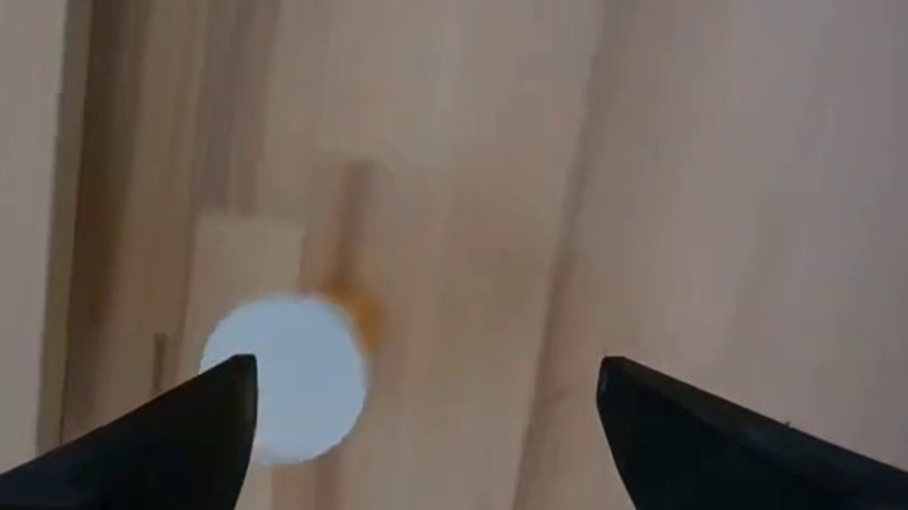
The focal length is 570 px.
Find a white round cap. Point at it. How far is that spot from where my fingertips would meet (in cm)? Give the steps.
Where the fingertips would meet: pixel (440, 387), depth ≈ 11.0 cm
White round cap: pixel (296, 329), depth ≈ 15.0 cm
Ahead = object depth - fingertip depth = 15.0 - 11.0 = 4.0 cm
Right of the fingertips ≈ -3.4 cm
Down from the fingertips ≈ -0.8 cm
Total distance = sqrt(ahead^2 + right^2 + down^2) = sqrt(4.0^2 + (-3.4)^2 + (-0.8)^2) = 5.3 cm
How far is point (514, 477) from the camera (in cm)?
22.0
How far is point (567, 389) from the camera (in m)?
0.214
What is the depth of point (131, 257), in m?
0.219
